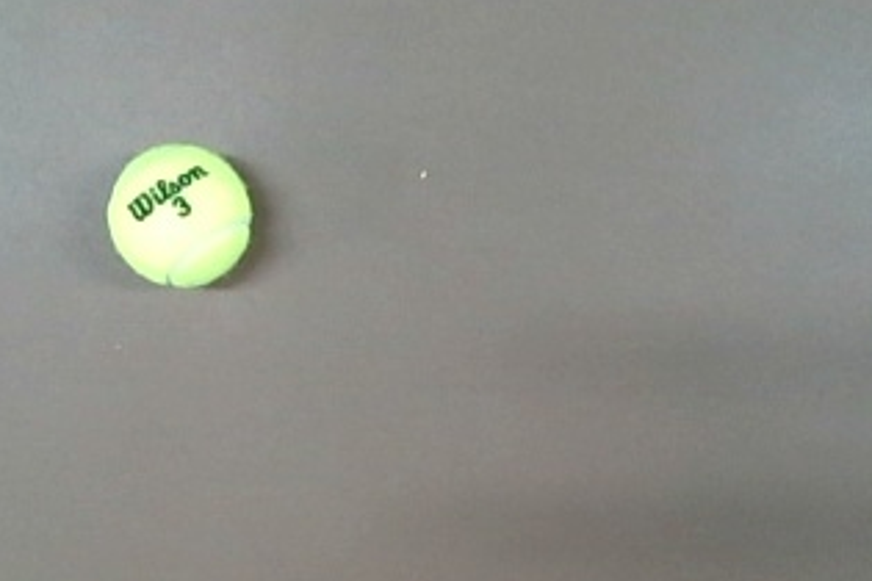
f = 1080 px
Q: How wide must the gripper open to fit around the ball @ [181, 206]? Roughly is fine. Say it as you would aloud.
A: Sixty-seven millimetres
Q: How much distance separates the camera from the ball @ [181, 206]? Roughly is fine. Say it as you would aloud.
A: Four hundred ninety-nine millimetres
